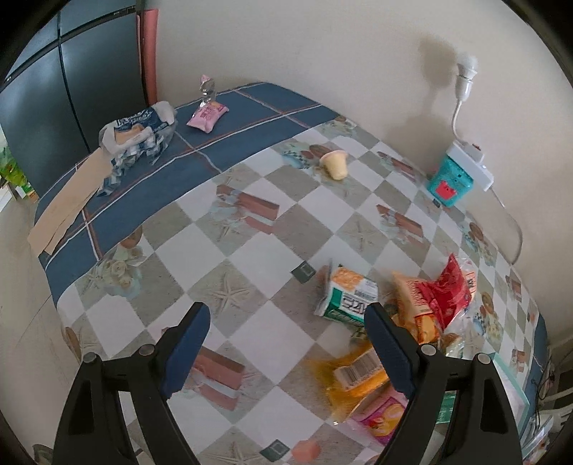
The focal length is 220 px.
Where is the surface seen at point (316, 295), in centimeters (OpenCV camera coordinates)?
(3.4, 5.5, 23.8)

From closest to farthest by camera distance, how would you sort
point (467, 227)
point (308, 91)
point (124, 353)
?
point (124, 353)
point (467, 227)
point (308, 91)

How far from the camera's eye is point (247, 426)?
0.509 feet

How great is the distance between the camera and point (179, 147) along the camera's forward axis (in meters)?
0.324

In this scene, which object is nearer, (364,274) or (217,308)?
(217,308)

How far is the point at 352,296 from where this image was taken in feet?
0.709

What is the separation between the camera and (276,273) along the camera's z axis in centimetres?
24.3

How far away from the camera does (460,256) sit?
312mm

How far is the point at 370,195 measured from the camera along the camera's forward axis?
33.6 centimetres

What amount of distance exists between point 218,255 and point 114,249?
142 mm

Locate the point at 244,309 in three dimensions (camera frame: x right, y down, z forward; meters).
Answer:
(-0.043, 0.065, 0.217)

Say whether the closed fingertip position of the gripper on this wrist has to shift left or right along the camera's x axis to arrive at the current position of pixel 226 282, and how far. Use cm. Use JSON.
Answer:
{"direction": "left", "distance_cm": 6.4}

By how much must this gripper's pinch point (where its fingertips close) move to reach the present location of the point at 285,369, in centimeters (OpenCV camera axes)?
(0.0, 8.7, 6.2)

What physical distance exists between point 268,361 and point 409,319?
0.533 ft

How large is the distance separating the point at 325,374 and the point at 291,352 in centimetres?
4.2

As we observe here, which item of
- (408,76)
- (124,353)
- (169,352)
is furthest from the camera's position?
(408,76)

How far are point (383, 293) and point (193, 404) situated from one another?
0.820 feet

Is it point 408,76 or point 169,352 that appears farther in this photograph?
point 408,76

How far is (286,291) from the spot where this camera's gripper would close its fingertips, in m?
0.105

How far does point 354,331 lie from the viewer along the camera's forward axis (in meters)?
0.223

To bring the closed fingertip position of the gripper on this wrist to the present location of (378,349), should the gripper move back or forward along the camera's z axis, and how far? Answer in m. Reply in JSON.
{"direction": "back", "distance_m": 0.040}

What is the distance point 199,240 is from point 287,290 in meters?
0.118

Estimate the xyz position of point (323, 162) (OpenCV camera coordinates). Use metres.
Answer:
(0.060, -0.132, 0.329)

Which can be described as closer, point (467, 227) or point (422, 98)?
point (422, 98)

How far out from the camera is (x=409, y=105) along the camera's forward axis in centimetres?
35.2

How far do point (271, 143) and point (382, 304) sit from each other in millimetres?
315

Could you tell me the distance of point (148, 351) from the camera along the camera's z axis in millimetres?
66
